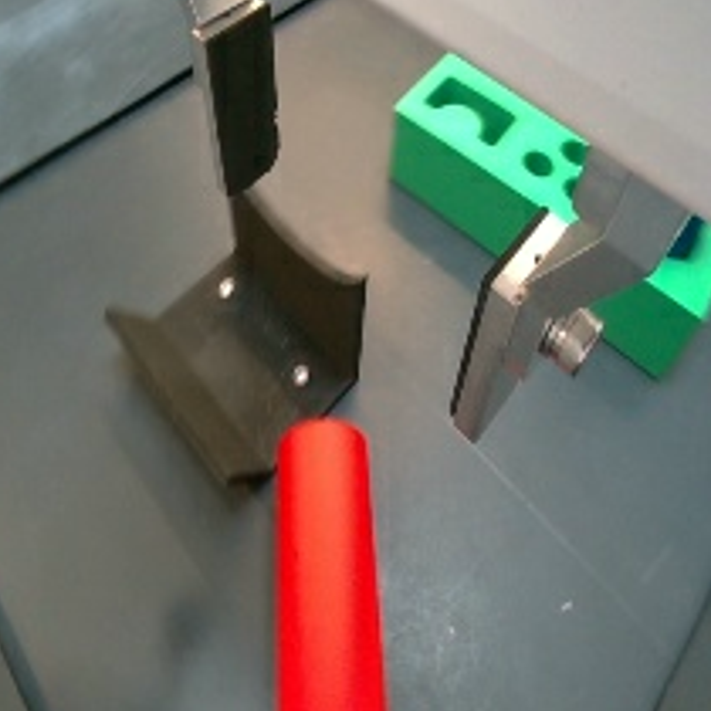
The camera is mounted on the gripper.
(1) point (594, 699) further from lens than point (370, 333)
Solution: No.
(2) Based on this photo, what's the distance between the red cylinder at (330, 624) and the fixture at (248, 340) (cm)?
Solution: 16 cm.
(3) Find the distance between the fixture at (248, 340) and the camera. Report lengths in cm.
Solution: 35 cm.
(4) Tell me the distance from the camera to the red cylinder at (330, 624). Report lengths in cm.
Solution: 23 cm.
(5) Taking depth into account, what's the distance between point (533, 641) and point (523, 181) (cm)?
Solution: 22 cm.
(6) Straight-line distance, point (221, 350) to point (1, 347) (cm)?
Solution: 15 cm.
